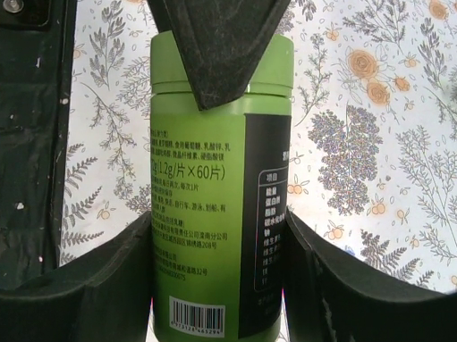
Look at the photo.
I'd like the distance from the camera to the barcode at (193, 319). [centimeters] About 11.1 cm.
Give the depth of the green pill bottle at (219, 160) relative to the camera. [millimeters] About 104 mm.
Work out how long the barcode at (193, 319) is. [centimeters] About 1.8 cm.
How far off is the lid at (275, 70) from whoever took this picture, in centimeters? About 10.5 cm.
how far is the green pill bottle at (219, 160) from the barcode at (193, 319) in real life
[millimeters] About 51 mm.
